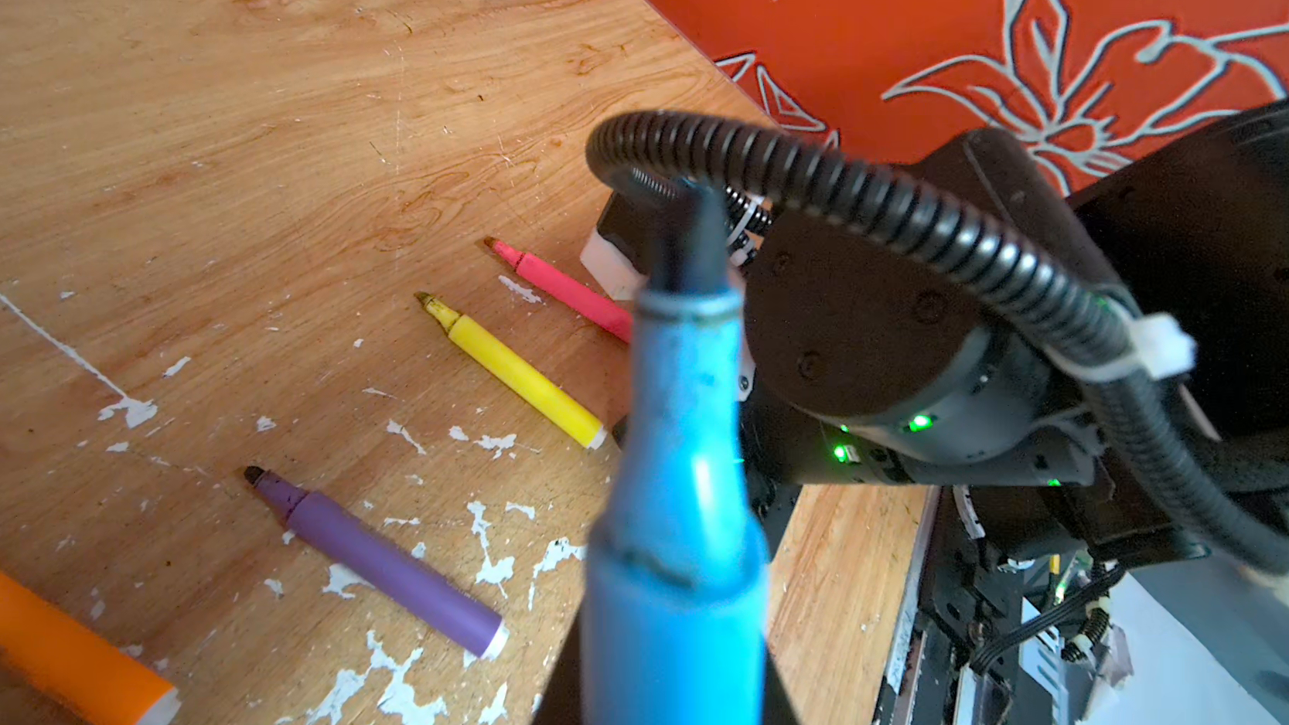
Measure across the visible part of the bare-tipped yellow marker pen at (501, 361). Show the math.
Physical size ≈ 12.6 cm
Edges: (416, 294), (603, 441)
Apparent size = sqrt((603 - 416)^2 + (441 - 294)^2) = 238 px
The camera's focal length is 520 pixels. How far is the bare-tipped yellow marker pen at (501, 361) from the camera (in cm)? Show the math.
Distance = focal length * physical size / apparent size = 520 * 12.6 / 238 = 27.5 cm
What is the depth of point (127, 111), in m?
0.272
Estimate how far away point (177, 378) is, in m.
0.222
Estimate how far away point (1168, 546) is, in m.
0.278
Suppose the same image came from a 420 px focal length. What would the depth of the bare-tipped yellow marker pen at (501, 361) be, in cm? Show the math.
Distance = focal length * physical size / apparent size = 420 * 12.6 / 238 = 22.2 cm
